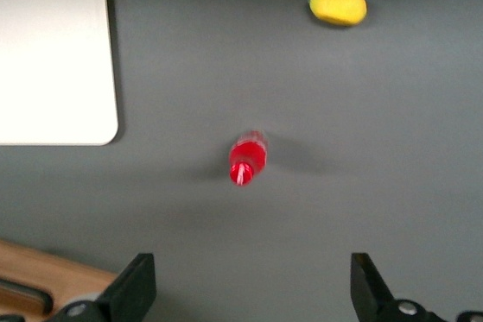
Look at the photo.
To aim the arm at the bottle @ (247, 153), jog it 0.020 m to the left and 0.008 m up.
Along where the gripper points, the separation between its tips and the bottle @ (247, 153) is 0.272 m.
